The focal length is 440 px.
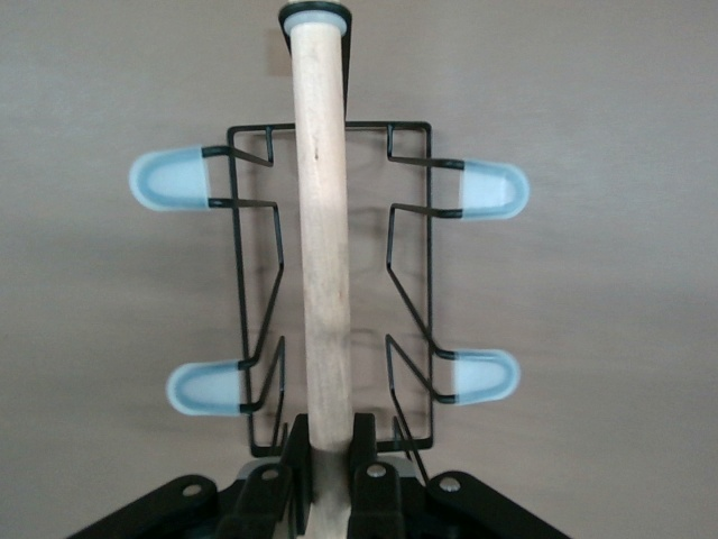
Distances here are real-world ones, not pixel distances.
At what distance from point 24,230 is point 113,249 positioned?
0.204ft

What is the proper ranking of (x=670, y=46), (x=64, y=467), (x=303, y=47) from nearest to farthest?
1. (x=303, y=47)
2. (x=670, y=46)
3. (x=64, y=467)

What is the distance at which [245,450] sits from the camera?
0.323m

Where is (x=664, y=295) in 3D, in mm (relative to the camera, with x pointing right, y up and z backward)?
(216, -15, -308)

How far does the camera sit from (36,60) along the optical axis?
0.919 ft

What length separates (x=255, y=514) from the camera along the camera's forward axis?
0.094 meters

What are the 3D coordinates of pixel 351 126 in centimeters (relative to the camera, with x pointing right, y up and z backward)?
(-0.7, 9.7, -28.6)

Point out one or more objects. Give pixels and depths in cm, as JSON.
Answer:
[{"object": "rod", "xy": [320, 225], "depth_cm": 12.9}]

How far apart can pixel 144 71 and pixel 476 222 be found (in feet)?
0.794

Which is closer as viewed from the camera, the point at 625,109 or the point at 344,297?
the point at 344,297

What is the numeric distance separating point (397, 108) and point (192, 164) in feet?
0.612

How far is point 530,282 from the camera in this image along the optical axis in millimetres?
306

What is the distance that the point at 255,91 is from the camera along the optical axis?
28.5 cm

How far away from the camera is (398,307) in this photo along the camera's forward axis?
30.8 cm

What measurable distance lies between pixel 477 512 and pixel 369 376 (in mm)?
219

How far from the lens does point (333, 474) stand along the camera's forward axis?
0.446 ft

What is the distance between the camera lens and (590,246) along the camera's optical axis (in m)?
0.302

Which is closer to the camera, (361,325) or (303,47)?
(303,47)
